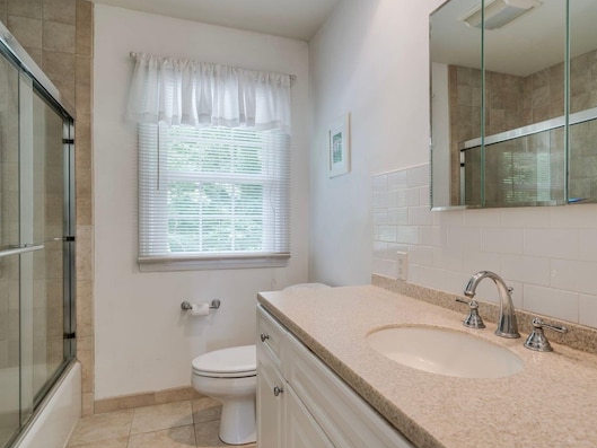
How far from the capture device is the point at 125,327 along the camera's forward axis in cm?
238

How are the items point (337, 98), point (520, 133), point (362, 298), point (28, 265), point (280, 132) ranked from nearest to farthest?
point (520, 133), point (362, 298), point (28, 265), point (337, 98), point (280, 132)

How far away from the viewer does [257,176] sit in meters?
2.62

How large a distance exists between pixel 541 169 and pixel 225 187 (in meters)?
1.96

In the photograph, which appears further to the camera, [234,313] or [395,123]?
[234,313]

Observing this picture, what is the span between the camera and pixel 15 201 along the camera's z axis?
166cm

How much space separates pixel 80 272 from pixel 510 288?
7.50 ft

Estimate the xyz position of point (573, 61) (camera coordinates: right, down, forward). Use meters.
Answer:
(0.71, -0.42, 0.91)

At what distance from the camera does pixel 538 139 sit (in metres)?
1.00

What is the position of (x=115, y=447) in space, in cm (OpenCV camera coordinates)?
(-95, 116, 199)

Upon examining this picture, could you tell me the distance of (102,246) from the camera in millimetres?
2340

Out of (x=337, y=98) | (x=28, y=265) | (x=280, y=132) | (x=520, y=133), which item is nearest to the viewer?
(x=520, y=133)

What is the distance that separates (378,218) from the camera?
1.80m

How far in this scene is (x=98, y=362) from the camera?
7.66ft

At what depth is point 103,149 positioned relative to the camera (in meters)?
2.34

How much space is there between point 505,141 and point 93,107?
2279 millimetres

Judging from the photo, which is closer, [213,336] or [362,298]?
[362,298]

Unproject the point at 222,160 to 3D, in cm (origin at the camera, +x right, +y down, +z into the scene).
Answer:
(-51, -43, 255)

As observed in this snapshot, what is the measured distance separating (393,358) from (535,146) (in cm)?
74

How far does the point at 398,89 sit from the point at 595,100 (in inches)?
34.3

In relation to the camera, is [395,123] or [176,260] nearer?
[395,123]

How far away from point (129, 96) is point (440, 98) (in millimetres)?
1880

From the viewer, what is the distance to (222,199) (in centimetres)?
255
